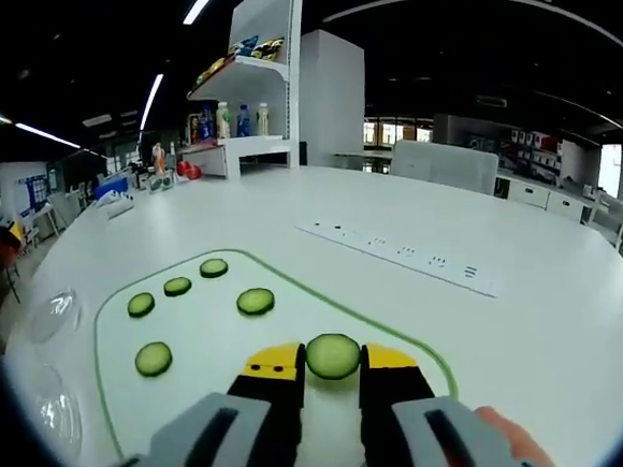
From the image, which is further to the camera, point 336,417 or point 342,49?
point 342,49

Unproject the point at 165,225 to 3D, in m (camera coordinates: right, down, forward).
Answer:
(-0.294, -0.016, 0.390)

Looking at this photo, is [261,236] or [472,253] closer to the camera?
[472,253]

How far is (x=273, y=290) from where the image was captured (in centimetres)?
19.6

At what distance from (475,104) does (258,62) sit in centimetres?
558.1

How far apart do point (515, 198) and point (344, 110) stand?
236.4 cm

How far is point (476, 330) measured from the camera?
0.132 m

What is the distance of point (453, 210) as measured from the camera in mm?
420

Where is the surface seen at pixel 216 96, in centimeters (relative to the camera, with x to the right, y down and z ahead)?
(-61.7, -87.1, 115.8)

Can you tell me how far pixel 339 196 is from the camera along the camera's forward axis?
520mm

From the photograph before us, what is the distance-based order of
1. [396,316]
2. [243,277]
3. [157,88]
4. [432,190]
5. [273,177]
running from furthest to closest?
[157,88] > [273,177] > [432,190] > [243,277] > [396,316]

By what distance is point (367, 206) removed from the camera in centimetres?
44.5

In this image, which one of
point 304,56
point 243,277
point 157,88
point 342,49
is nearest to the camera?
point 243,277

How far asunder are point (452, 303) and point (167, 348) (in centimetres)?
23.6

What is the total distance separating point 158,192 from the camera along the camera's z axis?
78.5cm

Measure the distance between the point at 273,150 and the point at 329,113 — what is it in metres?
1.956

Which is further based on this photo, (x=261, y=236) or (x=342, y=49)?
(x=342, y=49)

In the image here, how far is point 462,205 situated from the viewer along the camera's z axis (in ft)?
1.509

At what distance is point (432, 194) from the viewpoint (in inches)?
21.63

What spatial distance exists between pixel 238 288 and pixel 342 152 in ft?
9.563

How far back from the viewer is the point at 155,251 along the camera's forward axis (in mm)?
285

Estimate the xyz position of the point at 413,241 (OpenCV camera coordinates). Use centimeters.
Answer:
(14.0, 1.0, 29.1)

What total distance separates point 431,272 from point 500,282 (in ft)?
0.284
